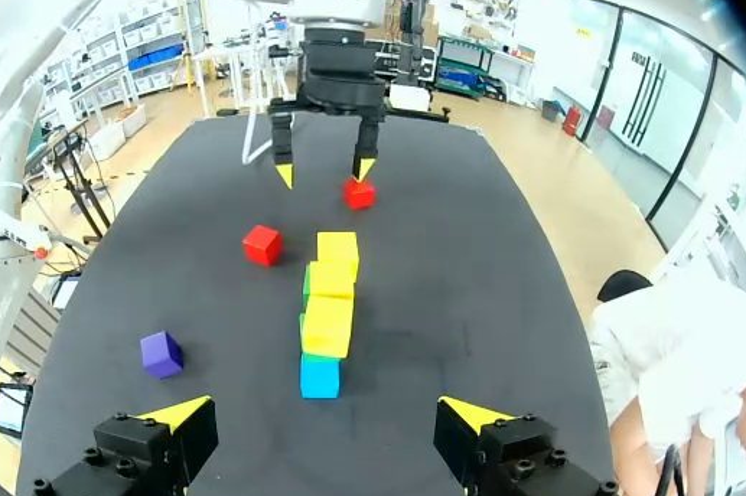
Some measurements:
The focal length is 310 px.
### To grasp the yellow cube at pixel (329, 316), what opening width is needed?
about 3.0 cm

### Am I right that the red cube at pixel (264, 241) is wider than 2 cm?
yes

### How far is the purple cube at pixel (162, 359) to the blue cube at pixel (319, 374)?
about 13.9 cm

